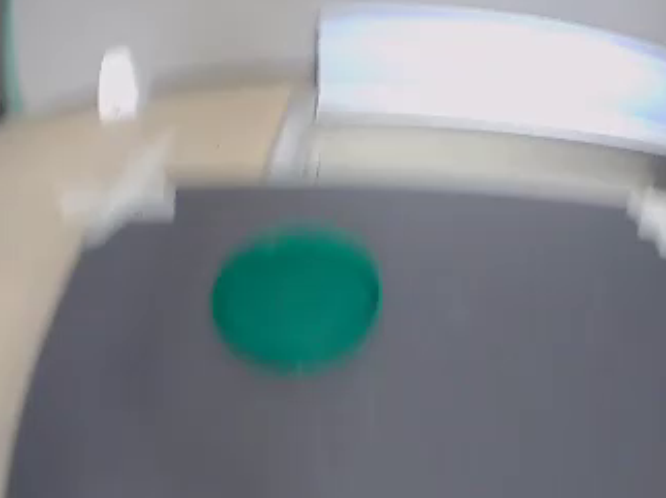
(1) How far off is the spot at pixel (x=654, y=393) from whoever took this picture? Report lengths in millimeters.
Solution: The camera is separated from the spot at pixel (x=654, y=393) by 246 mm.
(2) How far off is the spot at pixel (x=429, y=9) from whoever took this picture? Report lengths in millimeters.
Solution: The camera is separated from the spot at pixel (x=429, y=9) by 392 mm.
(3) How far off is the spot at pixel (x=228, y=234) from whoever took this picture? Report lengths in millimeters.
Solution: The camera is separated from the spot at pixel (x=228, y=234) by 334 mm.
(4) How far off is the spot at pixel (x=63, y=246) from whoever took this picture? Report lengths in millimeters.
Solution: The camera is separated from the spot at pixel (x=63, y=246) by 344 mm.
